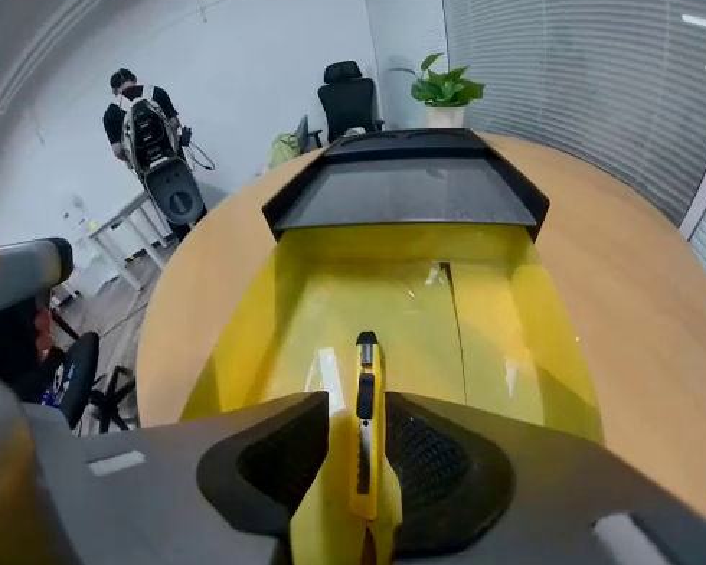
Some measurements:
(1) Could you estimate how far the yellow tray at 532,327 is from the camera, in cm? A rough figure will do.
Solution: 12 centimeters
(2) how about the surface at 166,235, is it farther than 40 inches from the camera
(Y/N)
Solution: Y
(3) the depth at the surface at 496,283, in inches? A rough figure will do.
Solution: 6 inches
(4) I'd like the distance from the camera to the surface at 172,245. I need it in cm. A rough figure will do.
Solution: 217 centimeters
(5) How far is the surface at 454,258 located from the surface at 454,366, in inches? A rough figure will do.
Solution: 3 inches
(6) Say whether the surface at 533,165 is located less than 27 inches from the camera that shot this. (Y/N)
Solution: Y
